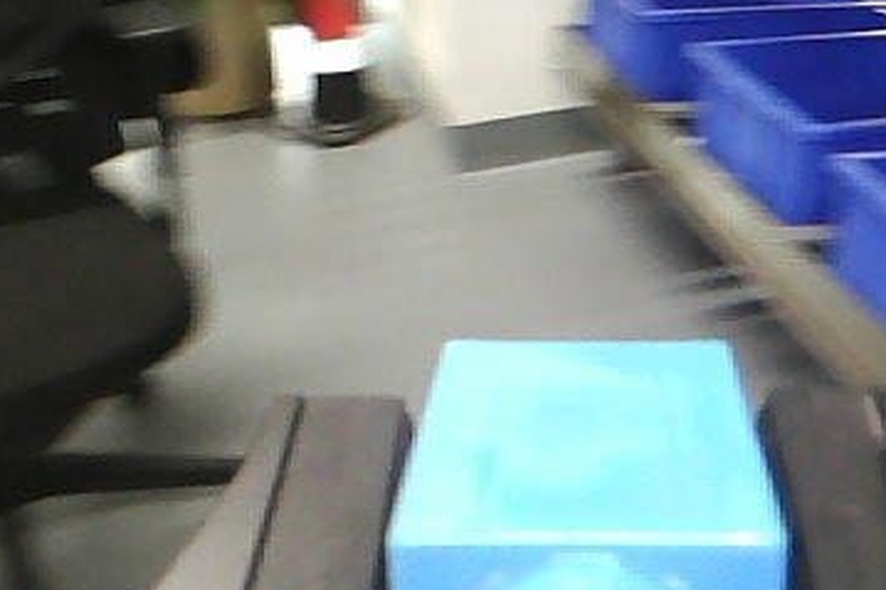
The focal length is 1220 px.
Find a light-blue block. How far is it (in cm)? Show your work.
Pixel: (605, 460)
Endpoints: (391, 529), (786, 540)
Apparent size = sqrt((786 - 391)^2 + (540 - 529)^2) = 395 px
Real size: about 2.9 cm
Distance = focal length * real size / apparent size = 1220 * 2.9 / 395 = 9.0 cm
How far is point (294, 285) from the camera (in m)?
2.272
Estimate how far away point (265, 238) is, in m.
2.431
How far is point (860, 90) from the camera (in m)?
2.032
